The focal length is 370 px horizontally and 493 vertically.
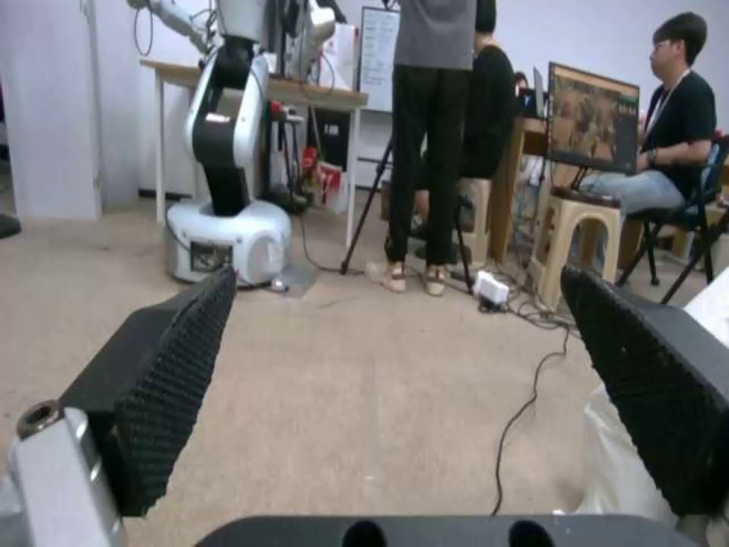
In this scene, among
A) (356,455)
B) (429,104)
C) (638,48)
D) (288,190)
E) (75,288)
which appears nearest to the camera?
(356,455)

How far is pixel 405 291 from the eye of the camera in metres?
1.828

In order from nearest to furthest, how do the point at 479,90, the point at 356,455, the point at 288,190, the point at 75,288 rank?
1. the point at 356,455
2. the point at 75,288
3. the point at 479,90
4. the point at 288,190

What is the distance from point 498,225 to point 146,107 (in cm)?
237.0

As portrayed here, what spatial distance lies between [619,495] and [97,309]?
1.551m

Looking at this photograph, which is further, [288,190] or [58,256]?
[288,190]

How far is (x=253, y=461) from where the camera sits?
82.7cm

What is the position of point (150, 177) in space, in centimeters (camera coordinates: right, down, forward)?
(-147.3, -46.6, 249.3)

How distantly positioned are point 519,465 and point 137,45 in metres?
2.674

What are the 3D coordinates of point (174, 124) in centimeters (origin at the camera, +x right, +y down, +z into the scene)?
(-126.3, -70.9, 240.1)

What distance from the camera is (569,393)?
4.049 feet

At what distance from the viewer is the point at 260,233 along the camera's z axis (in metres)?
1.557

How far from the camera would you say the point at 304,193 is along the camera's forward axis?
2.995 meters

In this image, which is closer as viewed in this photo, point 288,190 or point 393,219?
point 393,219

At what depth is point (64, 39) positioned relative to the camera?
1.769 m

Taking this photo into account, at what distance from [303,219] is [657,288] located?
7.863ft

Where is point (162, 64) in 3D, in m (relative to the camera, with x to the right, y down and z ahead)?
(-1.057, -0.790, 1.893)

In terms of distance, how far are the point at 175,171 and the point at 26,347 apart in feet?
5.307

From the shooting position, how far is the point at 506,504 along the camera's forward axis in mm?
812

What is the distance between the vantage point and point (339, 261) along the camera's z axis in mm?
2061

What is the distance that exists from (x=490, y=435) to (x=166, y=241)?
54.45 inches

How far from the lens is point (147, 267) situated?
1.640m

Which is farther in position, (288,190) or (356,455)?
(288,190)
